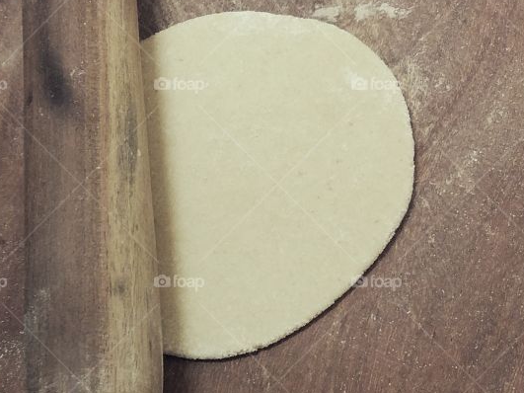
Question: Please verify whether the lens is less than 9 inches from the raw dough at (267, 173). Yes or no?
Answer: no

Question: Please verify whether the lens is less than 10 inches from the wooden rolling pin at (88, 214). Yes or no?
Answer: no

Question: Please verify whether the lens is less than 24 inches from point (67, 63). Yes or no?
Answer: yes

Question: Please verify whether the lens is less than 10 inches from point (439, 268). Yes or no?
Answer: no

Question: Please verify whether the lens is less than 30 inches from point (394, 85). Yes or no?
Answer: yes

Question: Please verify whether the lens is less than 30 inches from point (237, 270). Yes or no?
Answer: yes

